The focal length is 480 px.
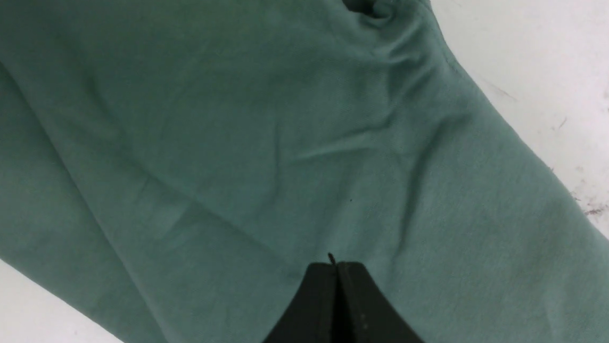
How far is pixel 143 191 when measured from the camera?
247mm

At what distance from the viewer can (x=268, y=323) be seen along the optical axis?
24.1 cm

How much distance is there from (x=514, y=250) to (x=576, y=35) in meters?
0.099

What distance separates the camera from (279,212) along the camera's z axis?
0.776 feet

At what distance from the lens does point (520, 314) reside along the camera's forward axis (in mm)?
217

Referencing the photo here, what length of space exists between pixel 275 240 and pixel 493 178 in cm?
10.7

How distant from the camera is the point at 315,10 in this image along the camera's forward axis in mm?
220

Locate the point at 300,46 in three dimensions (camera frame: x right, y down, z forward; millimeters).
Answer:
(-2, -59, 226)

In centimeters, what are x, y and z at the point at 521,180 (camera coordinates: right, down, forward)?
(9.8, 0.4, 21.5)

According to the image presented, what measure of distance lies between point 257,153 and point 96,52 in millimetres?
100

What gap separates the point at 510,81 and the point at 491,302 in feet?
0.332

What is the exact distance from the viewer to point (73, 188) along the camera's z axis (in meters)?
0.260

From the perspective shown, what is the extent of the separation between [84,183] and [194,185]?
5.8 centimetres

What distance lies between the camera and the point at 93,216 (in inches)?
10.14

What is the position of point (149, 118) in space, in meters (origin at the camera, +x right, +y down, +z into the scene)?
(-0.078, -0.027, 0.246)

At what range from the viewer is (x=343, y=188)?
0.226 m

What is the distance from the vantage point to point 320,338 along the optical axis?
8.1 centimetres

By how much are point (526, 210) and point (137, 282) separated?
194mm
